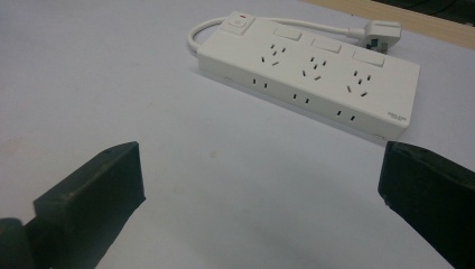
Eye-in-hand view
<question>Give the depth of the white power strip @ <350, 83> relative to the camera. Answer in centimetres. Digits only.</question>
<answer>22.8</answer>
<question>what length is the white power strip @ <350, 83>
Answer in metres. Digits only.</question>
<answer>0.211</answer>
